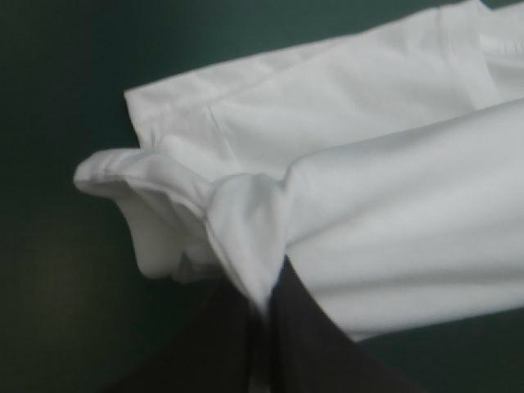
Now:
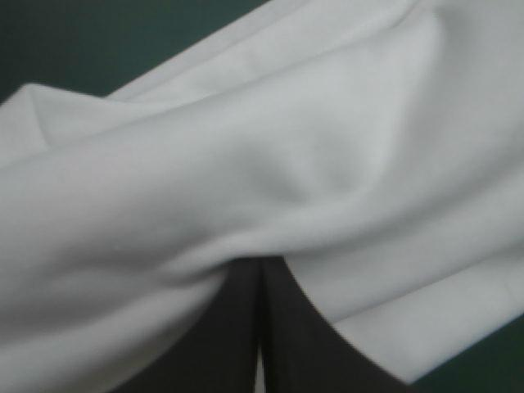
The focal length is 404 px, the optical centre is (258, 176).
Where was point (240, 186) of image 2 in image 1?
out of view
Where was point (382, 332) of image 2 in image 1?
out of view
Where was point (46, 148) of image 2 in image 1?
[466, 30]
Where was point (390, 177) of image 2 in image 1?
out of view
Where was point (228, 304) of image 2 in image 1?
on the gripper
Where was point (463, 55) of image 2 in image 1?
out of view
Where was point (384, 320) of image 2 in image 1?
out of view
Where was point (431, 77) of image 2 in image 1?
out of view
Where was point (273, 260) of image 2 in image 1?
on the gripper
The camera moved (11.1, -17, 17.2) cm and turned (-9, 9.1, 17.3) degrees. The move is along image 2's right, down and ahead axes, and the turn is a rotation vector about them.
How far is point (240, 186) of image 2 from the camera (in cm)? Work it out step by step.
Same point in image 1: out of view, so can't triangulate
Depth ≈ 10.9 cm
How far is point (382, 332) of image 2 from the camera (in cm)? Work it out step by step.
Same point in image 1: out of view, so can't triangulate
Depth ≈ 13.6 cm
